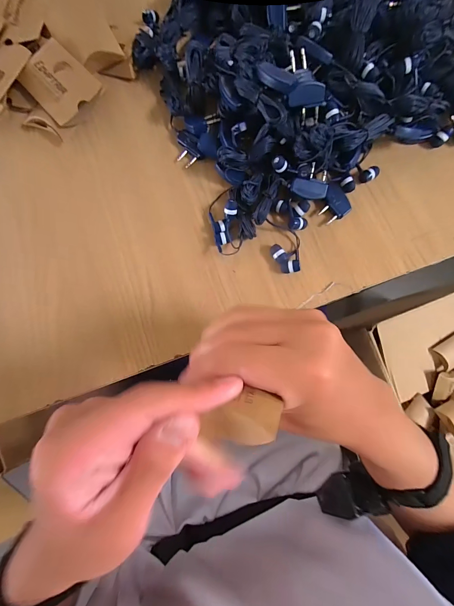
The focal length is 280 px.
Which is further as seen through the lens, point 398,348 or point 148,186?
point 398,348

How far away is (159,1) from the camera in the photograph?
0.33 metres

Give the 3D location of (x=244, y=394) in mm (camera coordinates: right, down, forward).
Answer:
(9, 46, 142)

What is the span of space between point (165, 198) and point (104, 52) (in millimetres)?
161

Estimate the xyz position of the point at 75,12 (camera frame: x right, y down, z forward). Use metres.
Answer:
(-0.164, -0.314, 0.306)

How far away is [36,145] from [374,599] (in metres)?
0.48

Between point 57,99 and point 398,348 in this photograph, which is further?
point 398,348

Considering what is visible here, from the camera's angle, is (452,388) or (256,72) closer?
(256,72)

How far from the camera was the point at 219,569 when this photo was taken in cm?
24.8

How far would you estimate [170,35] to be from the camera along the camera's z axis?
0.30 m

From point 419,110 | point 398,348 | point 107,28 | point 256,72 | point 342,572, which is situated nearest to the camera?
point 342,572

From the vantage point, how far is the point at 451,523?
0.24 meters

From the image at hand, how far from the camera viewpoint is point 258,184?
0.27m

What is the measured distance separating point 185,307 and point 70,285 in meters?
0.12

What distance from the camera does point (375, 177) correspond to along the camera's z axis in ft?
0.92

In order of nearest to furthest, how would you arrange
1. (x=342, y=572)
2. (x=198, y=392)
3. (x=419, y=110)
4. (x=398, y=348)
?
1. (x=198, y=392)
2. (x=342, y=572)
3. (x=419, y=110)
4. (x=398, y=348)

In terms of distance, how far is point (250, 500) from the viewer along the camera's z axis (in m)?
0.33

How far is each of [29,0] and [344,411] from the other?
503 mm

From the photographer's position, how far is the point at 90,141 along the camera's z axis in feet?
0.99

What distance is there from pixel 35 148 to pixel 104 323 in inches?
8.15

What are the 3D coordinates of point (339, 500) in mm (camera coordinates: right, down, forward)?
(93, 163, 234)

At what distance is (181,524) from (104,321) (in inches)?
9.96

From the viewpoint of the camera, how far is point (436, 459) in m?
0.22
